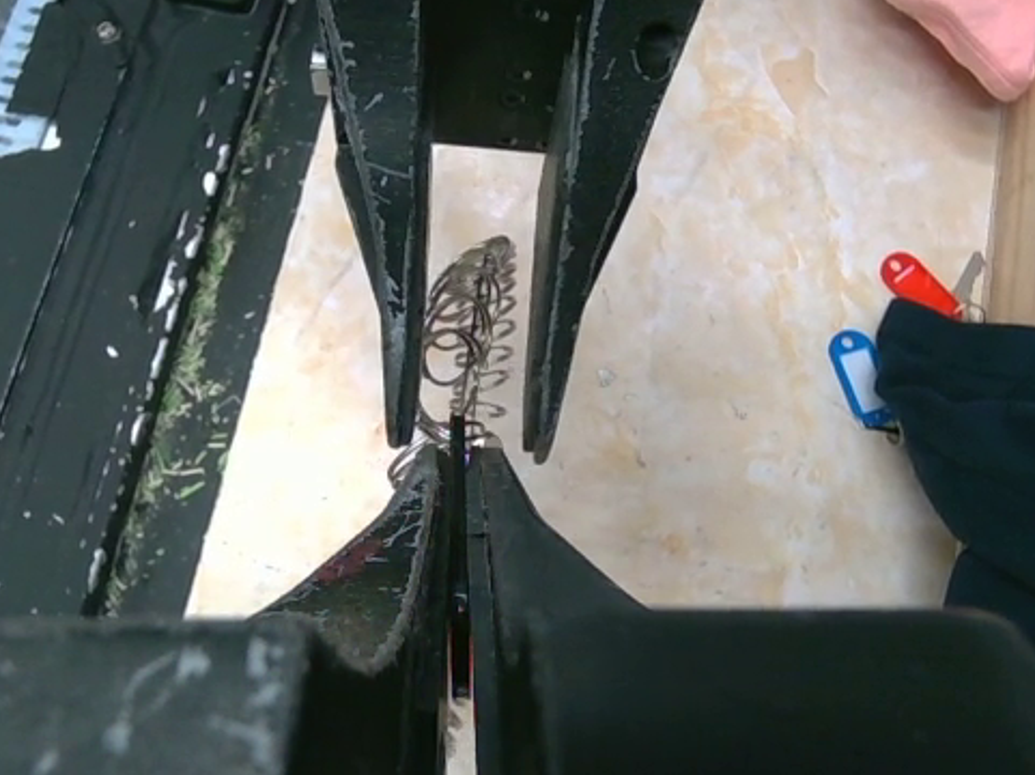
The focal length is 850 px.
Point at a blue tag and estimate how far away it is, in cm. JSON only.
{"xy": [851, 349], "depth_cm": 41.5}
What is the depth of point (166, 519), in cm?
38.9
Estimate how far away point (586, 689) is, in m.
0.033
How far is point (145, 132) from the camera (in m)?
0.421
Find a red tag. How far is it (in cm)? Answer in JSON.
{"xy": [909, 278], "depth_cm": 42.7}
